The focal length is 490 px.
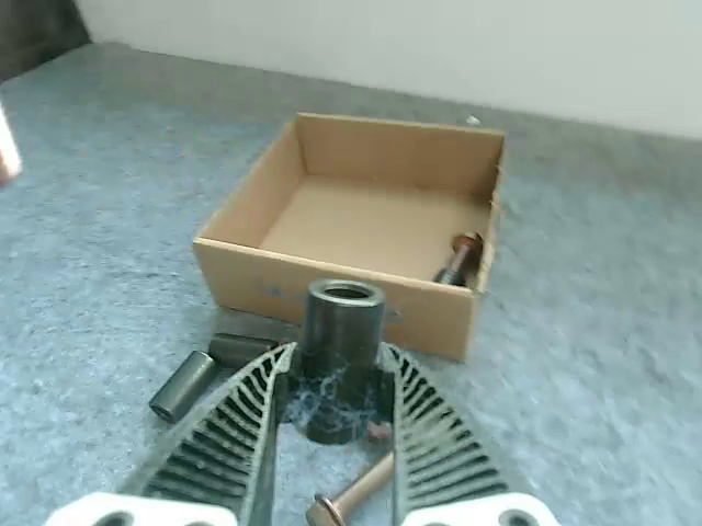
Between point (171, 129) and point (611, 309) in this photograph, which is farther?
point (171, 129)

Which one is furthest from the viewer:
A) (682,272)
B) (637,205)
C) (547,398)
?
(637,205)

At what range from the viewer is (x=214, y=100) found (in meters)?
0.52

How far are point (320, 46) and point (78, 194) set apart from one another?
0.27 metres

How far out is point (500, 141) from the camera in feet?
1.07

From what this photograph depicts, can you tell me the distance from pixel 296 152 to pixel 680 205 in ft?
0.89

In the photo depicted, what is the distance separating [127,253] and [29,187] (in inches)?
6.01

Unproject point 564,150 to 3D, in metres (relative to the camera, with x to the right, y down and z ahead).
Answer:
(0.159, -0.090, 0.395)

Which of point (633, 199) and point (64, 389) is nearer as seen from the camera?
point (64, 389)

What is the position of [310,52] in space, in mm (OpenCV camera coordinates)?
(-55, -218, 511)

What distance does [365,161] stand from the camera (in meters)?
0.37

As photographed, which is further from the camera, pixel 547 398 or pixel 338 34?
pixel 338 34

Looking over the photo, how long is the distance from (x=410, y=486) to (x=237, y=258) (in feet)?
0.66

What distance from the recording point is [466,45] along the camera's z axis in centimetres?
42.7

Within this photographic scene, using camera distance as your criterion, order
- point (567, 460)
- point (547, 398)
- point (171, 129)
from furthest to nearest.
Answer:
1. point (171, 129)
2. point (547, 398)
3. point (567, 460)

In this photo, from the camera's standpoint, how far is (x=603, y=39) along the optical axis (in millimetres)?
375

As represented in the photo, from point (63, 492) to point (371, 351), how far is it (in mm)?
202

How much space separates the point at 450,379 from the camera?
257 mm

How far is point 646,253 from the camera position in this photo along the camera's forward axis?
30.9 cm

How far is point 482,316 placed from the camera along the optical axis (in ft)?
0.94

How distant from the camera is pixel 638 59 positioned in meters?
0.37

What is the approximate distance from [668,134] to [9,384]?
0.49 meters

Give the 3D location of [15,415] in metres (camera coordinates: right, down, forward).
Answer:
(-0.182, 0.080, 0.258)
